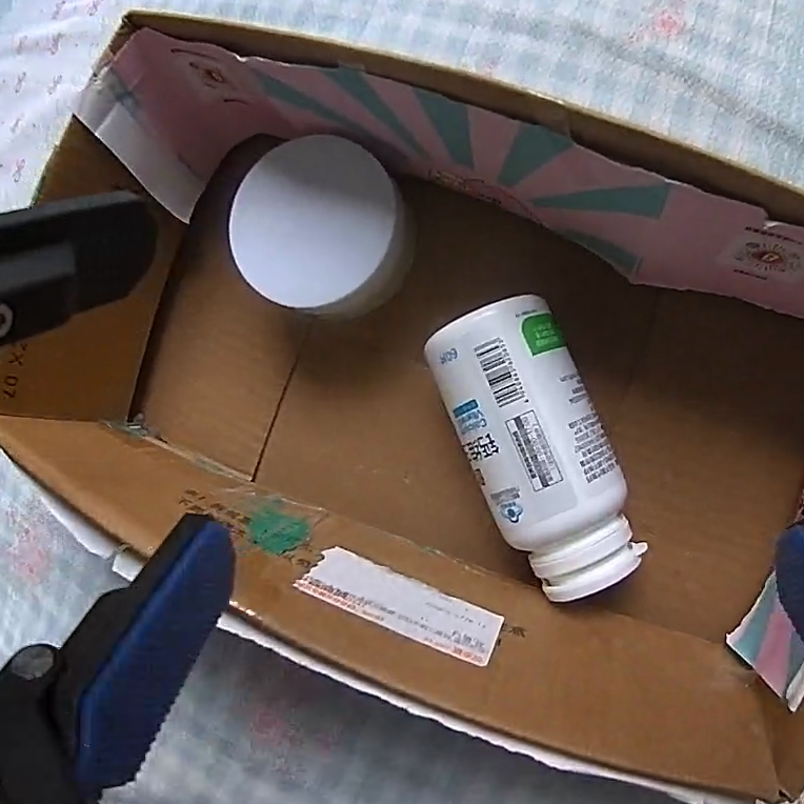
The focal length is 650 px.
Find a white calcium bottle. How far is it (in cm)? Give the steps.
Position in the image: (519, 406)
Edge pixels: (478, 309), (597, 590)
Size in pixels = √((597 - 478)² + (590 - 309)²) = 305 px
True size ≈ 10.4 cm
Distance = focal length · true size / size in pixels = 650 · 10.4 / 305 = 22.2 cm
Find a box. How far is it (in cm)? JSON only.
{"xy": [185, 397], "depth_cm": 27.1}
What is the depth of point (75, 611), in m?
0.266
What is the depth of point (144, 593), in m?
0.079
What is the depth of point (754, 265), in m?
0.202
